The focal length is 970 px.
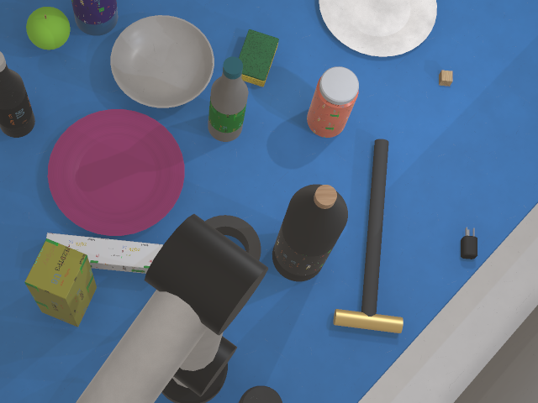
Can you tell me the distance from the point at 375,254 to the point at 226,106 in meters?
0.348

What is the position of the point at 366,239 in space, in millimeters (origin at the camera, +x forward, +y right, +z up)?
(1632, 164, -64)

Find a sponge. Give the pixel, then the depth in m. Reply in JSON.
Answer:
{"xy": [257, 56], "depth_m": 1.705}

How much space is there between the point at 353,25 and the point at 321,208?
1.799ft

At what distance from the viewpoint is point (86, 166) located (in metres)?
1.637

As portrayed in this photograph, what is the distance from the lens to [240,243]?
5.326ft

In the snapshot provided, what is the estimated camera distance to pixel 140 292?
158.0cm

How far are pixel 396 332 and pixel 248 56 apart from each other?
541mm

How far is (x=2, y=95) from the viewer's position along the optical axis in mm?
1502

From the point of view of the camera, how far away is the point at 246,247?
1600 millimetres

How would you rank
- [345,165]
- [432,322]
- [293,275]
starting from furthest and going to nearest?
[432,322] → [345,165] → [293,275]

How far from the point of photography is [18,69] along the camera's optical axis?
1.687 m

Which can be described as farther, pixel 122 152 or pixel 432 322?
pixel 432 322

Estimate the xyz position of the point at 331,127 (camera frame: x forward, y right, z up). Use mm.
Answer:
(1650, 106, 126)

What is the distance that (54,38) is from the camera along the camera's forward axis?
1.655 metres

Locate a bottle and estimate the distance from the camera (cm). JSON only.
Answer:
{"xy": [228, 102], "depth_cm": 153.9}

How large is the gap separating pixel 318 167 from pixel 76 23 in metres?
0.496

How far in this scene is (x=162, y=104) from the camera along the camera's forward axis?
166.8 centimetres

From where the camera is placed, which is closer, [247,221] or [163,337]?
[163,337]
